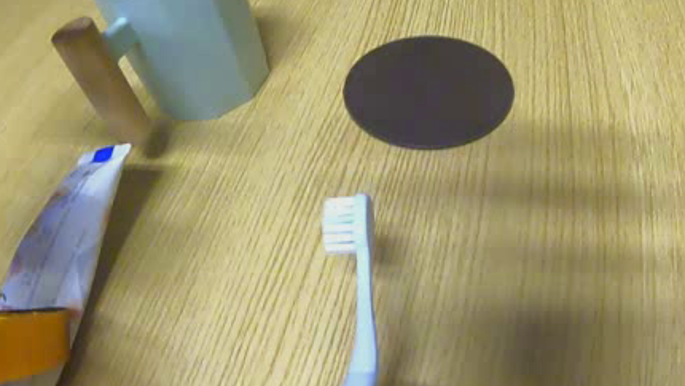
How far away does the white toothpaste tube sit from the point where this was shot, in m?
Around 0.189 m.

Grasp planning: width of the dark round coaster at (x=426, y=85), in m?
About 0.081 m, judging by the image.

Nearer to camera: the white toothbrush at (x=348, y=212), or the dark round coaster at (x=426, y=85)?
The white toothbrush is nearer the lens.

